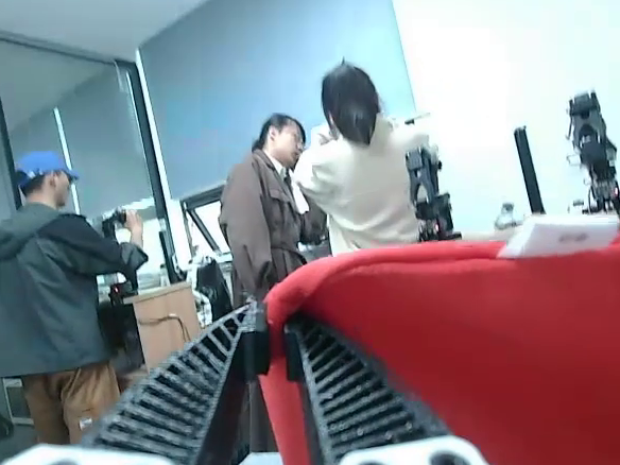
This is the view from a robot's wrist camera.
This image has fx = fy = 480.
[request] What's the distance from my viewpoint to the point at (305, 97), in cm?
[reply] 241.5
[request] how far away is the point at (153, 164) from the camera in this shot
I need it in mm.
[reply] 2990
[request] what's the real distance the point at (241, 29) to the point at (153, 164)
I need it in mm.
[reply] 984
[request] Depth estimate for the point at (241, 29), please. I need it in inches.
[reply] 103.0
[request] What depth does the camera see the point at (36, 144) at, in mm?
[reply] 2880
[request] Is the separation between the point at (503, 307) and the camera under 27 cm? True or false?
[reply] True.
